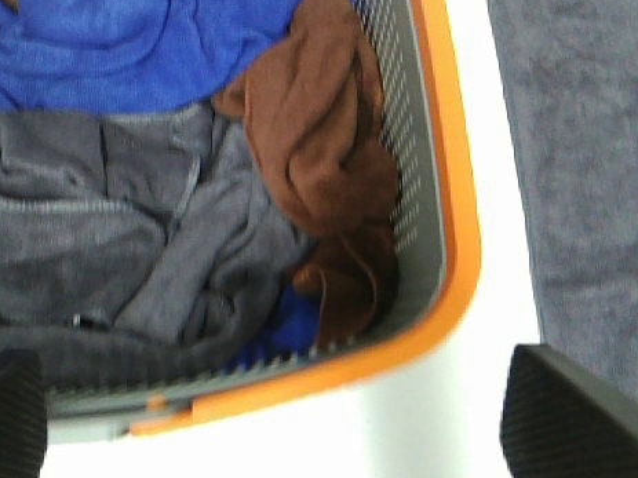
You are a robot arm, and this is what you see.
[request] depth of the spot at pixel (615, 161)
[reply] 0.454 meters.
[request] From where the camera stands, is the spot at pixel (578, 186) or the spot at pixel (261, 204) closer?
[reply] The spot at pixel (261, 204).
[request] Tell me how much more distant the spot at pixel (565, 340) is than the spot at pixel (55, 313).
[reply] 0.077 meters.
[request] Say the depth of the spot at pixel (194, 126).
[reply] 0.417 meters.
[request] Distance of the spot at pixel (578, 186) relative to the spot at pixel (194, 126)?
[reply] 0.248 meters.
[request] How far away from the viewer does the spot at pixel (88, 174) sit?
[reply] 0.377 meters.
